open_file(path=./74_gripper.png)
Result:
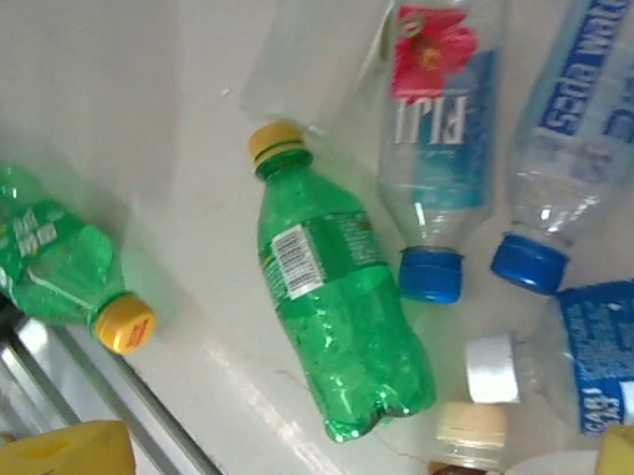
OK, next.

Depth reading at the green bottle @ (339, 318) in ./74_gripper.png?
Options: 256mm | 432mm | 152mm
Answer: 256mm
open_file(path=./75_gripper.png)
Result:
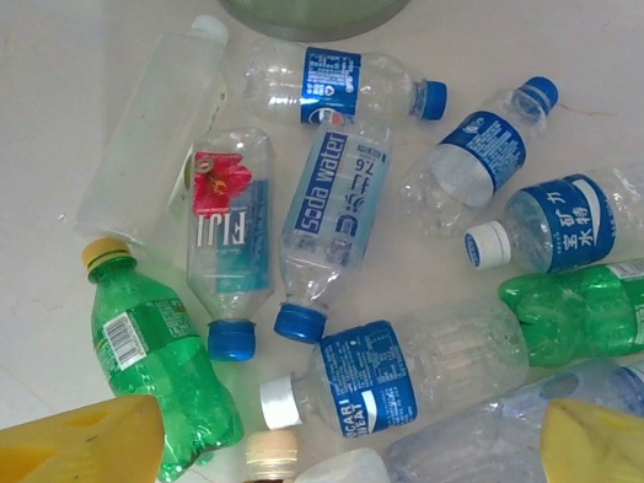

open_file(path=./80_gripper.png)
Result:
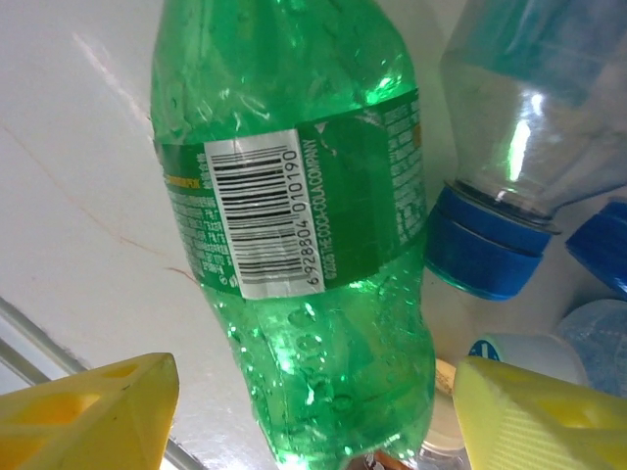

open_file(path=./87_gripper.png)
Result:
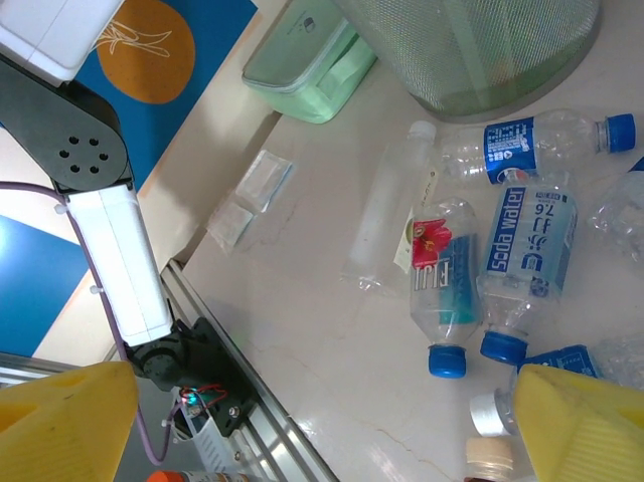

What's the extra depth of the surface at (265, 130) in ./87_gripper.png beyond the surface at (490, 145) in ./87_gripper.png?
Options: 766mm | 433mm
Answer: 433mm
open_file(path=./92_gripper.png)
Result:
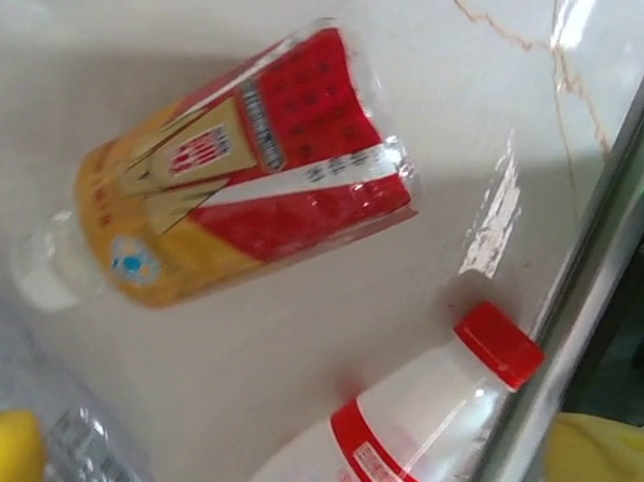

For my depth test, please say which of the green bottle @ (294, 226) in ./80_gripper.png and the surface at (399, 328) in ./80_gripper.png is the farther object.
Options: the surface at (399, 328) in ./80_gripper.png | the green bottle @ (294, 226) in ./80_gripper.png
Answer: the surface at (399, 328) in ./80_gripper.png
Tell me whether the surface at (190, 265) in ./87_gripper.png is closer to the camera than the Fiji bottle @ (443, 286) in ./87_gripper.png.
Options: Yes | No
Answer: No
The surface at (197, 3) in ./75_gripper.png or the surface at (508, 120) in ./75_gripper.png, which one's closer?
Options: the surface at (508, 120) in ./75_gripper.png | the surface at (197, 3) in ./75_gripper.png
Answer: the surface at (508, 120) in ./75_gripper.png
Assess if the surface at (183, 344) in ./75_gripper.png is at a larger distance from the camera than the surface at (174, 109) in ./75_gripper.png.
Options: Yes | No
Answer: No
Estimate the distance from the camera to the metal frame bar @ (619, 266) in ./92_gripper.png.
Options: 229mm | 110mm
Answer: 229mm
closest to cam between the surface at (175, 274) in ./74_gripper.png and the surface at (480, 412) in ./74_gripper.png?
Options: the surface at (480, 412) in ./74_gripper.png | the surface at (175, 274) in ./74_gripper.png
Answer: the surface at (480, 412) in ./74_gripper.png
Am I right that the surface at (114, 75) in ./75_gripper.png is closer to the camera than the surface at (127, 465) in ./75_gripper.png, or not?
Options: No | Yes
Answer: No
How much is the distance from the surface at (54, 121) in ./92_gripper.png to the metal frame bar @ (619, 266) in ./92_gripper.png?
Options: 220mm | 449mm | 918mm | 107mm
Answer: 220mm
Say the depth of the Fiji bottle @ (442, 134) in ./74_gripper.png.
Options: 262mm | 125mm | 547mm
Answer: 262mm
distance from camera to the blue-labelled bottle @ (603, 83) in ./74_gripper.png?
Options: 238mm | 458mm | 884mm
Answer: 238mm
